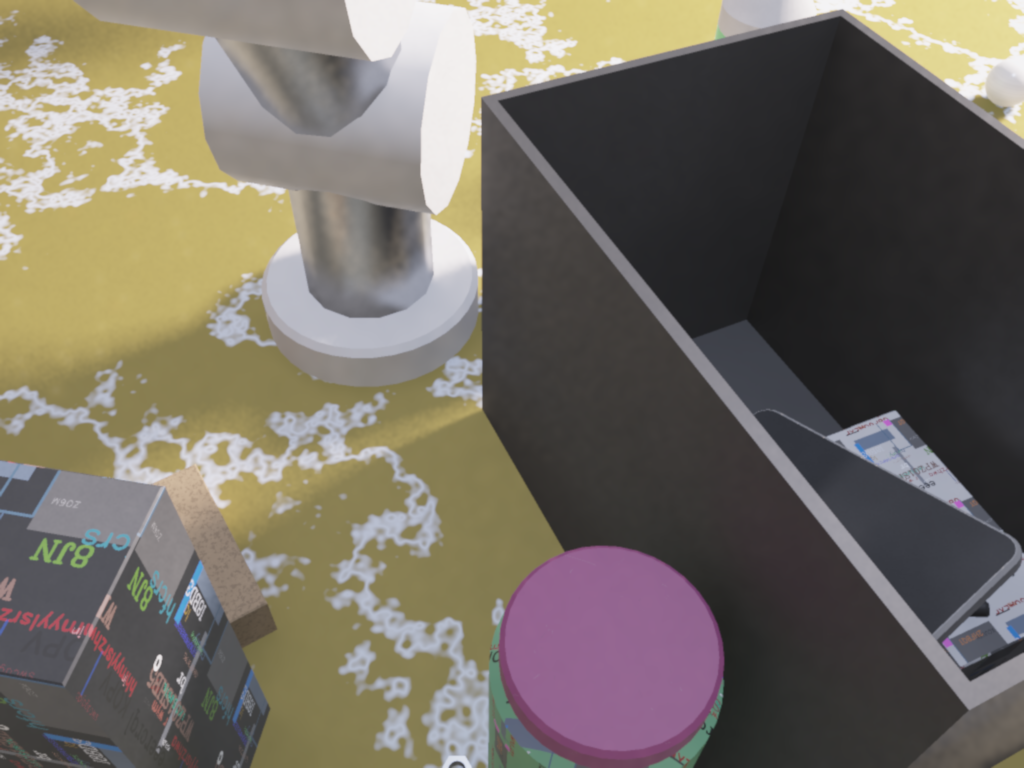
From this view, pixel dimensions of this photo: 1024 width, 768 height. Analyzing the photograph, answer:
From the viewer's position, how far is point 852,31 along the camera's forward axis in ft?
1.489

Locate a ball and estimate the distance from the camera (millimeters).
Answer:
(1006,83), 777 millimeters

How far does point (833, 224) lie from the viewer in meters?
0.512

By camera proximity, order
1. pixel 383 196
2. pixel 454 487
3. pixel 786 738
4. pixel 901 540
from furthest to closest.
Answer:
pixel 454 487 → pixel 383 196 → pixel 901 540 → pixel 786 738

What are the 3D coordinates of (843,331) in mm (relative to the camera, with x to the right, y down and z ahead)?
(193, -31, 534)

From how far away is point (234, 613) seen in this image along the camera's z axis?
44.7 centimetres

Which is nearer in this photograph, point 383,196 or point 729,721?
point 729,721

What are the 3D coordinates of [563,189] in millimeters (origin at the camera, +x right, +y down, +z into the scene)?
(20, -77, 363)

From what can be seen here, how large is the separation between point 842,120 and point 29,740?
0.456 m

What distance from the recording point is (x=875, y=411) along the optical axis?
0.530 metres

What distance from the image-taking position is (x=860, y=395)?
538mm

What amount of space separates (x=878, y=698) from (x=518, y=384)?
0.260 meters

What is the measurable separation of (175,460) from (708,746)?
337 mm

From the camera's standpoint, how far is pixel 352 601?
485mm

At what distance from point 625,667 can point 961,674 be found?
0.106 m

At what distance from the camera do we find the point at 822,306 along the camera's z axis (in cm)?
54.4

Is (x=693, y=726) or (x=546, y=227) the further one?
(x=546, y=227)

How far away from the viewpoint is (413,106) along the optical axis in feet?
1.449
